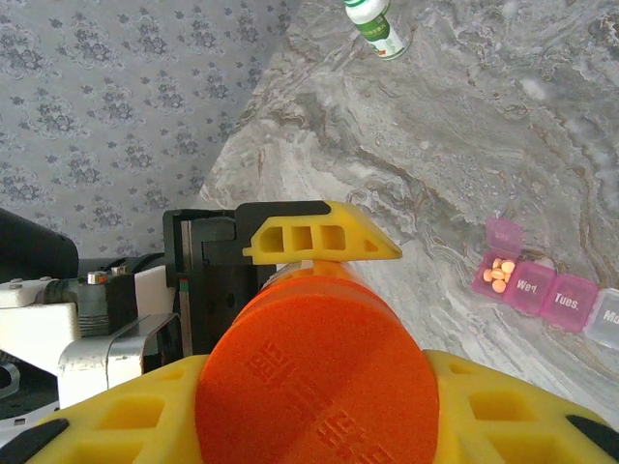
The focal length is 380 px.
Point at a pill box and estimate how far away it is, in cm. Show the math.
Pixel: (603, 326)
Edge pixels: (601, 290), (601, 343)
Size in pixels = 343 - 290 = 53 px
Actual size: about 3.8 cm
Distance = focal length * actual size / size in pixels = 380 * 3.8 / 53 = 27.2 cm
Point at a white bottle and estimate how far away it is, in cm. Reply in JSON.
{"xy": [379, 21], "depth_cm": 43.2}
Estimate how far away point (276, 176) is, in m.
0.557
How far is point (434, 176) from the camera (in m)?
0.406
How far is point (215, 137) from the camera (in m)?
0.717
